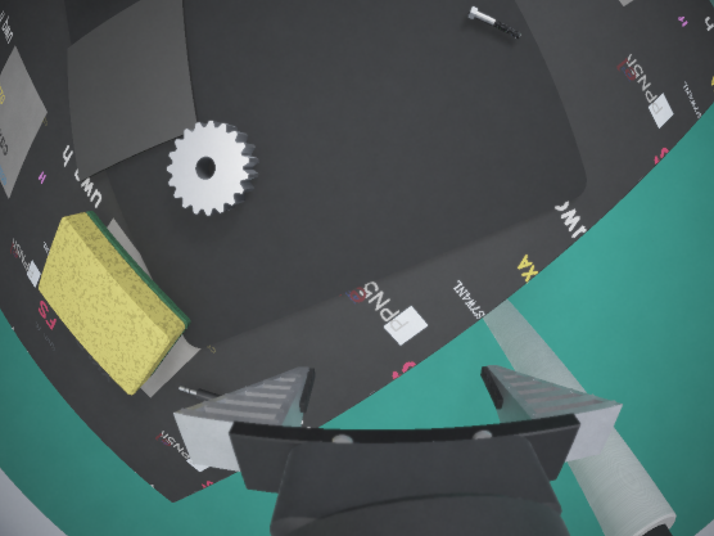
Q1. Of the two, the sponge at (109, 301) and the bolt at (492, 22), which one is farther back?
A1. The sponge is further.

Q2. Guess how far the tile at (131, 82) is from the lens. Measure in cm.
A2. It's 15 cm away.

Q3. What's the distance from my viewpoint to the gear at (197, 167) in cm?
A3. Close to 15 cm.

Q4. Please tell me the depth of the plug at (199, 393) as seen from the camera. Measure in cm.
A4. Its depth is about 20 cm.

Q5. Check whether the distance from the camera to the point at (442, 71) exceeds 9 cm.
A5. Yes

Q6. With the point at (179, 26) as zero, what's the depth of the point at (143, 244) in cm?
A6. It's 4 cm farther away.

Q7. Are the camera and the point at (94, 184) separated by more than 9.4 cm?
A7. Yes

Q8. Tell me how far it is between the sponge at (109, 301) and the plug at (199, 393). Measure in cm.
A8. Approximately 8 cm.

